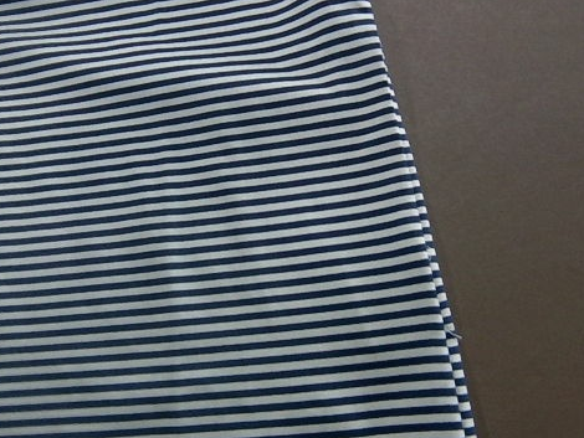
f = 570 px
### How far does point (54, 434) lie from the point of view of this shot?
~25.3cm.

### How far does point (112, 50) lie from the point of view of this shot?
~29.4cm.

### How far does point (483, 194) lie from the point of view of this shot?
~25.1cm.

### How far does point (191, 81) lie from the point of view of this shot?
~27.8cm.

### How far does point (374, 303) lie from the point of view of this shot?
~24.1cm.

